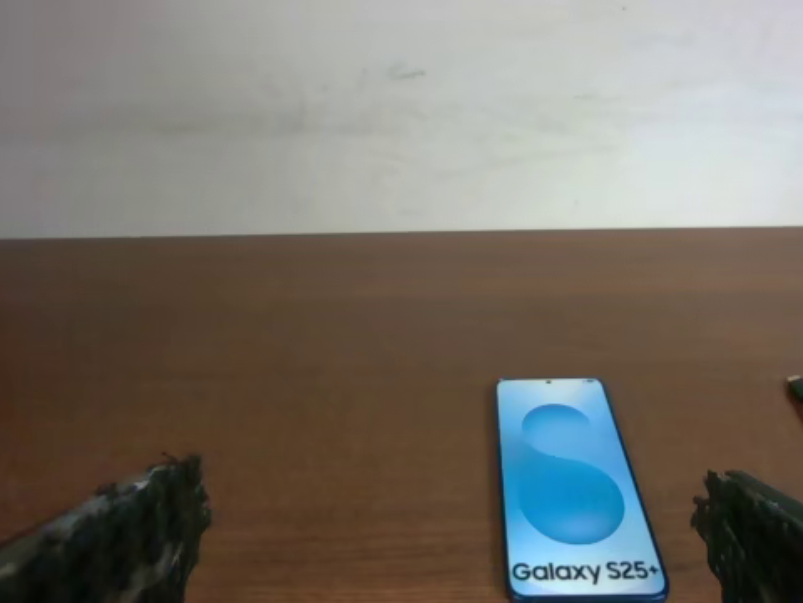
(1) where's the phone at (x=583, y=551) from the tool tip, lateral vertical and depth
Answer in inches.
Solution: Right 2.4 inches, down 6.2 inches, forward 4.6 inches
